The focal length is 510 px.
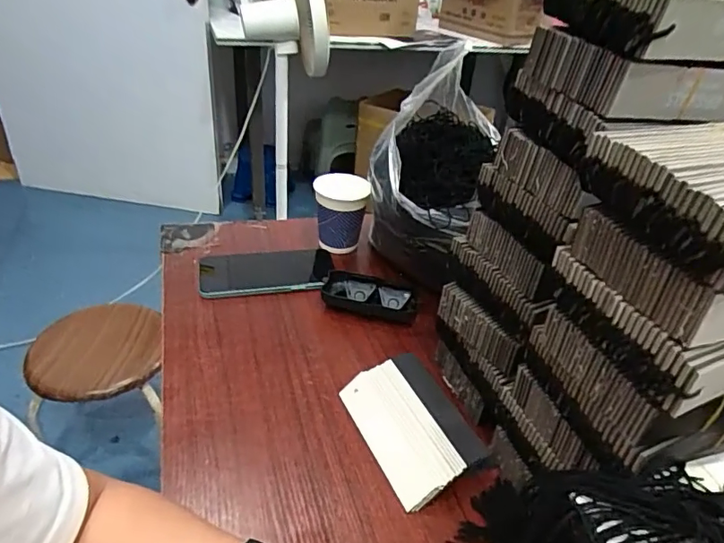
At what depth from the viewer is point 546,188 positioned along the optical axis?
0.359 m

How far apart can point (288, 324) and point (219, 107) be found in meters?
2.087

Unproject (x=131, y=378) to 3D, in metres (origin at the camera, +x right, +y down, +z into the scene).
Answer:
(-0.470, 0.218, 1.030)

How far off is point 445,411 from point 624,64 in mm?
291

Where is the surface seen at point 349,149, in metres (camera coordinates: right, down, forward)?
(-0.061, -0.573, 2.370)

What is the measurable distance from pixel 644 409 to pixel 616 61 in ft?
0.651

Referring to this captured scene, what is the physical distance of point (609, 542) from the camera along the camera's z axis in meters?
0.270

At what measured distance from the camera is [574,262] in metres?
0.307

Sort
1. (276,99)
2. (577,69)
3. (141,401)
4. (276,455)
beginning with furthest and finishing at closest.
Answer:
1. (276,99)
2. (141,401)
3. (276,455)
4. (577,69)

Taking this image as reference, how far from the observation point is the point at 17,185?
94.23 inches

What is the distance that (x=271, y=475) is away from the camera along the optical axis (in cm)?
40.2

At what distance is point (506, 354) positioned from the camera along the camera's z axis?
41.2cm

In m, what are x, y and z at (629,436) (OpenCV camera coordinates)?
(0.152, 0.094, 0.287)

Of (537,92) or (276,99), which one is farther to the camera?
(276,99)

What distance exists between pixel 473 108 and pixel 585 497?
1.545ft

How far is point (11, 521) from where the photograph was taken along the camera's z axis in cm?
25.3

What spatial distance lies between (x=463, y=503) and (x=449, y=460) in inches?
1.45

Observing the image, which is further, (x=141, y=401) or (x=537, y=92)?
(x=141, y=401)

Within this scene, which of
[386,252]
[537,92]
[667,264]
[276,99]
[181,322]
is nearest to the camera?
[667,264]

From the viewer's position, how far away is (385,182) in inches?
22.17

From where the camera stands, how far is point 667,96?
1.010ft

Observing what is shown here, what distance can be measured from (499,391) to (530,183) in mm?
171
